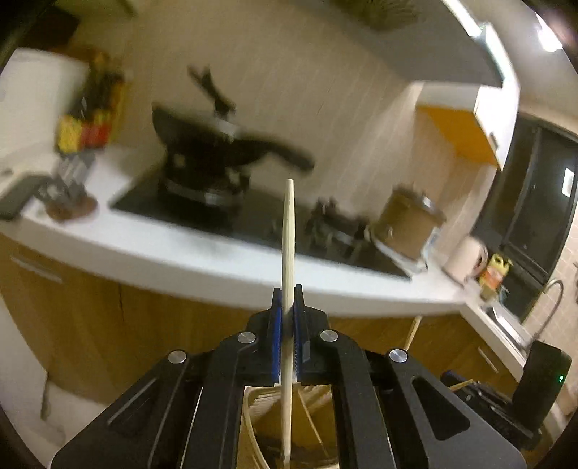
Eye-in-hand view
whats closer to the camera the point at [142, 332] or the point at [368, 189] The point at [142, 332]
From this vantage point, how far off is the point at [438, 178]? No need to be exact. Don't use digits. One thousand eighty-eight millimetres
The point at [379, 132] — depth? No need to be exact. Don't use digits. Eight hundred fifty-two millimetres
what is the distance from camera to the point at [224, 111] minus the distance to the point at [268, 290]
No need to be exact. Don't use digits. One hundred forty-two millimetres
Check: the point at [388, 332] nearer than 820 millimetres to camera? Yes
